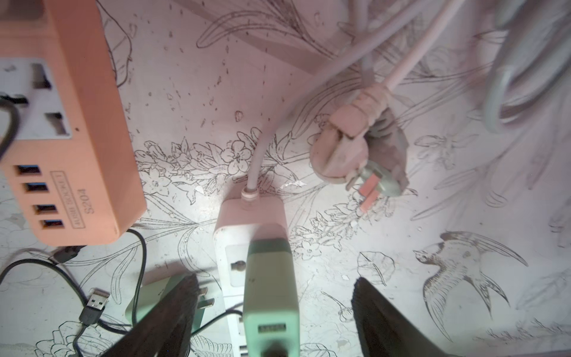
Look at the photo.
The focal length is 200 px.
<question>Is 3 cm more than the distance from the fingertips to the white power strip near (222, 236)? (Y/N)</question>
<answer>N</answer>
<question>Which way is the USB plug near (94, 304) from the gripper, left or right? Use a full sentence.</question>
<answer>Compared with the jaws, the USB plug near (94, 304) is off to the left.</answer>
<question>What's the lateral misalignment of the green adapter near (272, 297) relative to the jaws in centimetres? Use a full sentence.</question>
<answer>The TCP must translate sideways to align with the green adapter near (272, 297), by 0.2 cm left.</answer>
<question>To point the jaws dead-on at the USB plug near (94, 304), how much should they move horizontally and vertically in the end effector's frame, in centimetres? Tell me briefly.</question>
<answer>Move 15.7 cm left and 8.4 cm down.</answer>
